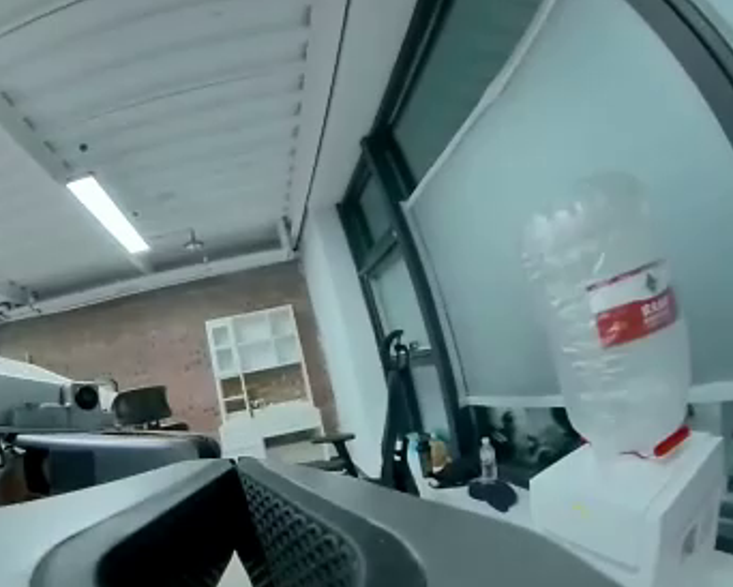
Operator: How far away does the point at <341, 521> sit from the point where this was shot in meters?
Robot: 0.07
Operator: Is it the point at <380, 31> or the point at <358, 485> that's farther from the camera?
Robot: point at <380, 31>
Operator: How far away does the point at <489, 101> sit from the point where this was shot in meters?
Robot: 1.32
